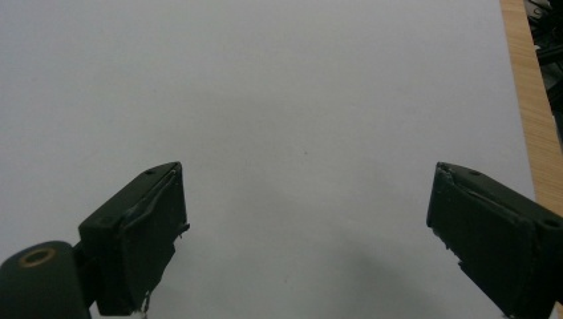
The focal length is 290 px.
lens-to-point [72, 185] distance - 13.2cm
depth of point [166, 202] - 7.9cm
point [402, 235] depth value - 13.4cm
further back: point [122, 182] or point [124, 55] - point [124, 55]
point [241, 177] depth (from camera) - 14.2cm
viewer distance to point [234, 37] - 19.3cm
